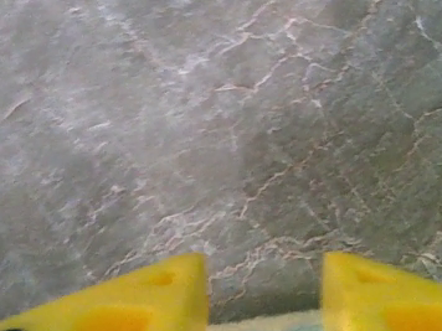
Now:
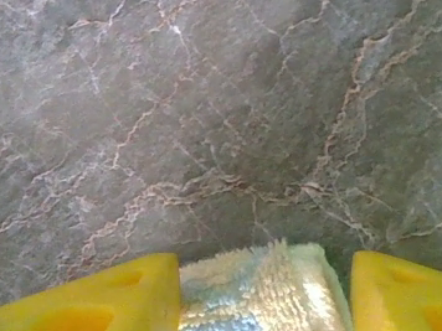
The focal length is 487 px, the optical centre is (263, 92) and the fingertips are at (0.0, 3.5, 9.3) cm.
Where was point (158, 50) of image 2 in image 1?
[297, 119]
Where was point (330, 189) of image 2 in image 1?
out of view
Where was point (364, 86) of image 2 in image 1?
out of view
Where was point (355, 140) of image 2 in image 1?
out of view
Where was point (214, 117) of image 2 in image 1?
[342, 184]
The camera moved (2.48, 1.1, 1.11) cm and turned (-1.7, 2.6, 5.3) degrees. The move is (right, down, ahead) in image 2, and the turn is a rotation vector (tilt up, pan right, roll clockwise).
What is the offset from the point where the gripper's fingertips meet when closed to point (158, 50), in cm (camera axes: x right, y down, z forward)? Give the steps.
Match in image 1: (297, 119)
Lens distortion: small
With the camera's turn undone = (297, 119) rotated by (1.7, -2.6, -5.3) degrees = (277, 102)
Parallax in x = 277 - 158 = 119 px
Pixels from centre = 277 - 263 = 14 px
Depth = (focal length * move right - pixels from centre * move ahead) / parallax = (487 * 2.48 - 14 * 1.11) / 119 = (1207.76 - 15.54) / 119 = 1192.22 / 119 = 10.0 cm
Right of the camera = (x - centre x) * depth / focal length = (158 - 263) * 10.0 / 487 = -2.2 cm
Down from the camera = (y - centre y) * depth / focal length = (50 - 92) * 10.0 / 487 = -0.9 cm
From the fingertips = (right, down, depth) - fingertips = (-2.2, -0.9, 10.0) - (0.0, 3.5, 9.3) = (-2.2, -4.4, 0.7) cm
If I closed now, would that point be between the fingertips? no
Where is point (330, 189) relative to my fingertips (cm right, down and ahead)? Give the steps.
Match in image 1: out of view, so can't triangulate
Depth ~ 9.8 cm
Right of the camera = (x - centre x) * depth / focal length = (330 - 263) * 9.8 / 487 = 1.3 cm
Down from the camera = (y - centre y) * depth / focal length = (189 - 92) * 9.8 / 487 = 2.0 cm
From the fingertips = (right, down, depth) - fingertips = (1.3, 2.0, 9.8) - (0.0, 3.5, 9.3) = (1.3, -1.5, 0.5) cm
If I closed now, would that point be between the fingertips? maybe
